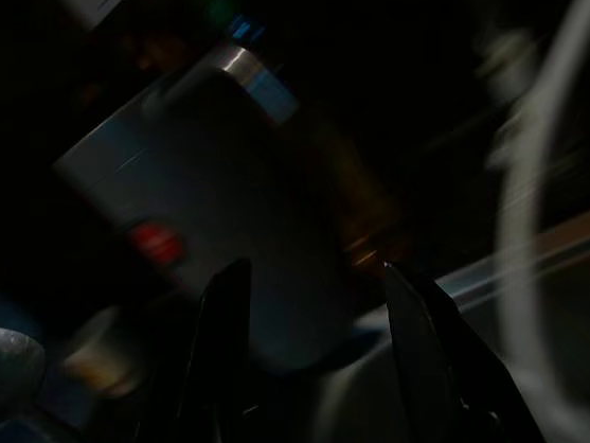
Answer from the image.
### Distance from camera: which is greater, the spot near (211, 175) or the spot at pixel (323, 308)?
The spot at pixel (323, 308).

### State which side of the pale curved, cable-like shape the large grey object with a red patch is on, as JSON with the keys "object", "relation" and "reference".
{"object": "large grey object with a red patch", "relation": "left of", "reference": "pale curved, cable-like shape"}

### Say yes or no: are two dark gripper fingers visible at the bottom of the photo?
Yes, two are visible.

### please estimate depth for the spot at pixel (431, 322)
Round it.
About 3 in.

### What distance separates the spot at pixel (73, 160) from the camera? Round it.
About 11 in.

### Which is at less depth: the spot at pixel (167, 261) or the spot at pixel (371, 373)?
The spot at pixel (167, 261).

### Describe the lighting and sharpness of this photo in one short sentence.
The photo is very dark and blurred.

